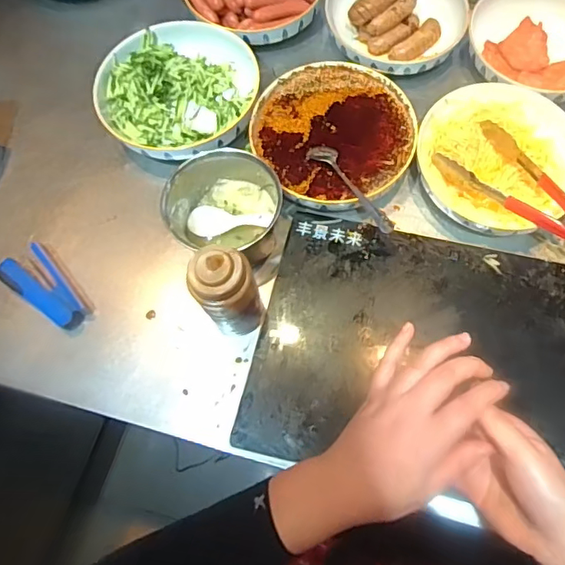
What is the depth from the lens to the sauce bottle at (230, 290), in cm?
56.0
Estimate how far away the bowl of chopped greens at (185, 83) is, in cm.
75.1
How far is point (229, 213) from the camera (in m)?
0.606
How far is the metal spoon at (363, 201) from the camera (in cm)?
65.8
